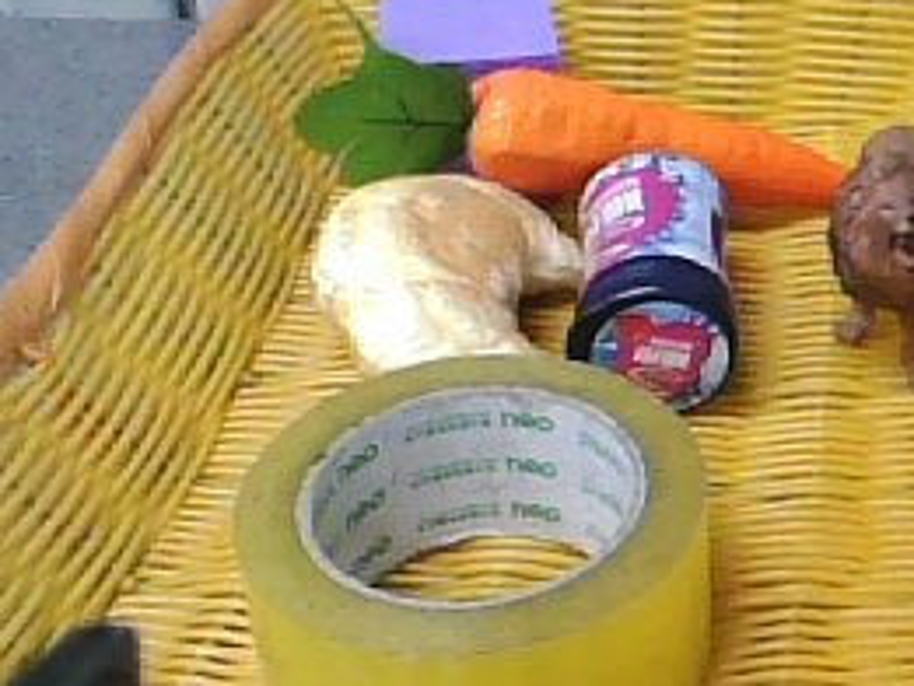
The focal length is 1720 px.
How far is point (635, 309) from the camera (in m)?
0.490
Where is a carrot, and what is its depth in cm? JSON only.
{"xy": [548, 127], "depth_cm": 55.3}
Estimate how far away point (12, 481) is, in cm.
43.3
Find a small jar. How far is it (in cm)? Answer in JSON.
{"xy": [656, 316], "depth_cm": 49.1}
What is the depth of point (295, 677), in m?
0.377
